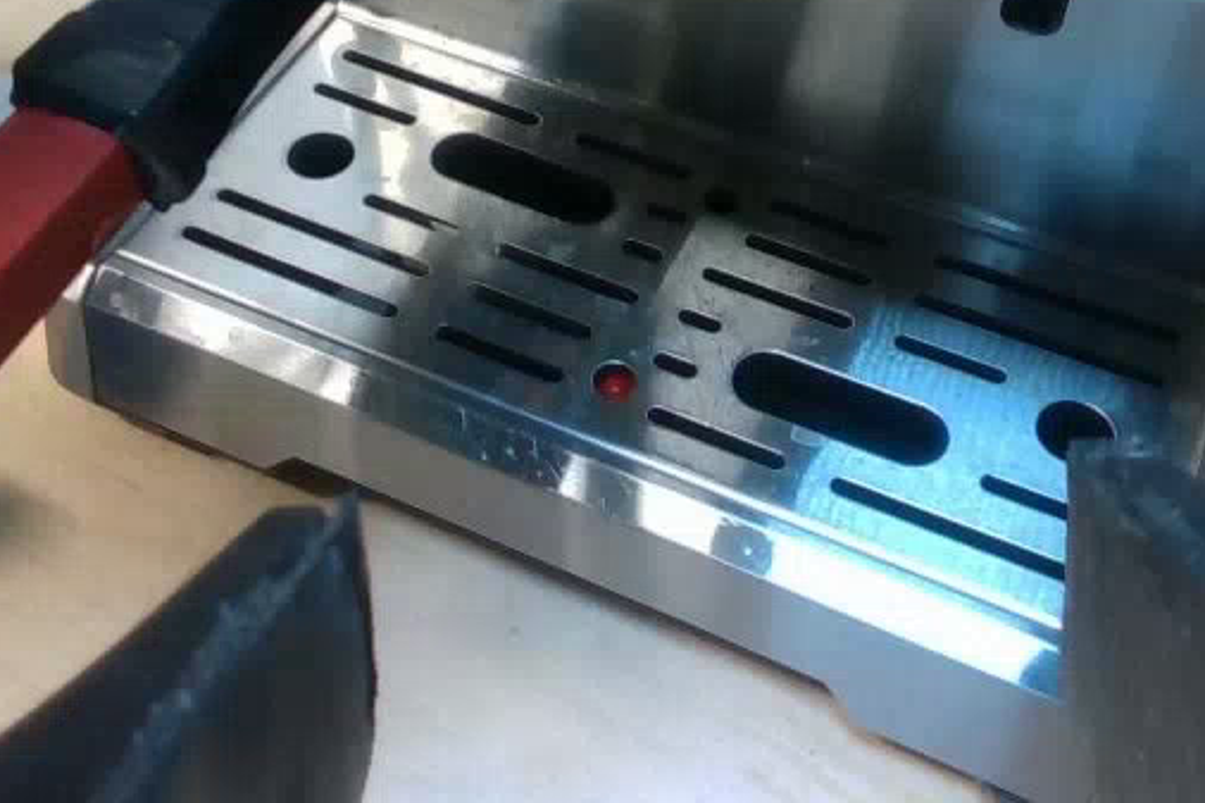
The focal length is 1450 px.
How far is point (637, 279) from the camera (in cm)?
39.0
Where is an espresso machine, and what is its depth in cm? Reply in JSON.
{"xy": [860, 94], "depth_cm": 39.4}
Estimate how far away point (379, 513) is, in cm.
40.6
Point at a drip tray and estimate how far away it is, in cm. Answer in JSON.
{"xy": [770, 399], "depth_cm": 37.5}
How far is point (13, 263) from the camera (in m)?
0.215
